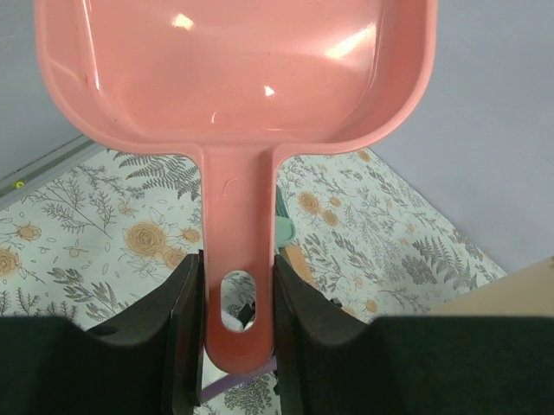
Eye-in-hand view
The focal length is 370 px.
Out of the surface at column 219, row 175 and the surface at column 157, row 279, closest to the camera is the surface at column 219, row 175.
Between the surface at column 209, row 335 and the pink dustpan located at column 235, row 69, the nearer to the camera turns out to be the surface at column 209, row 335.
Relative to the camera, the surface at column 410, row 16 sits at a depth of 14 centimetres.
